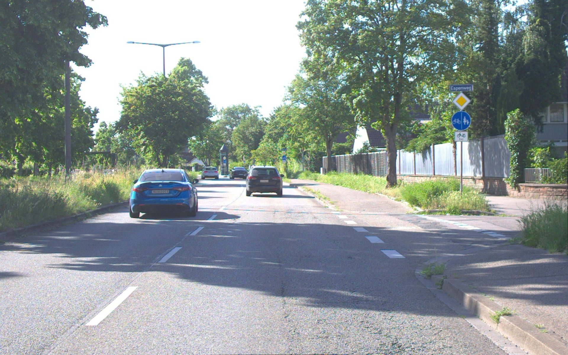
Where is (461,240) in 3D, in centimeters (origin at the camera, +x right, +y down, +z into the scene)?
(354, 131, 2005)

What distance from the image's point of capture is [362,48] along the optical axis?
40503 millimetres

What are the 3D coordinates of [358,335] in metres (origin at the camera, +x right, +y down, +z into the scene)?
(0.71, 1.48, 9.38)

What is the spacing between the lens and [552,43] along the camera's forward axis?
50256 millimetres

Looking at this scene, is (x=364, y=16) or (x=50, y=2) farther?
(x=364, y=16)

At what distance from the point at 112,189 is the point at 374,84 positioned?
12.5 m

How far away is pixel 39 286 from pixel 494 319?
6.25m

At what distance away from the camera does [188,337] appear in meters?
9.25

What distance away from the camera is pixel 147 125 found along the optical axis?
79.2 metres

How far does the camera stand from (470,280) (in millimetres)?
12652

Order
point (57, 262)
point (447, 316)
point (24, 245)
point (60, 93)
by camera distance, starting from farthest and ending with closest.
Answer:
point (60, 93)
point (24, 245)
point (57, 262)
point (447, 316)

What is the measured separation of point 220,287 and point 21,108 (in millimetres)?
10622

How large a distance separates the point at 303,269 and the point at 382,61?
2558cm

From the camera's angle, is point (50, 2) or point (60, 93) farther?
point (60, 93)

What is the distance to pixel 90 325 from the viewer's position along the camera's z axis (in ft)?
32.8

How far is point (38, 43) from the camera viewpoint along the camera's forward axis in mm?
22966

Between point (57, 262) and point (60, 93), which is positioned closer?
point (57, 262)

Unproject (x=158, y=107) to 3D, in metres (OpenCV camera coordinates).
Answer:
(-9.59, -5.10, 78.30)

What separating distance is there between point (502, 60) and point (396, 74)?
16.1 ft

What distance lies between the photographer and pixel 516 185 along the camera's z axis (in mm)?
36904

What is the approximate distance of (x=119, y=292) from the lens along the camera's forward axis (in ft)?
41.1

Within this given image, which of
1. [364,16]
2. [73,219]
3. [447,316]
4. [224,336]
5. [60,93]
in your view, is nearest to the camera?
[224,336]

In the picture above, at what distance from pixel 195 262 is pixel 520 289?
6.13 metres
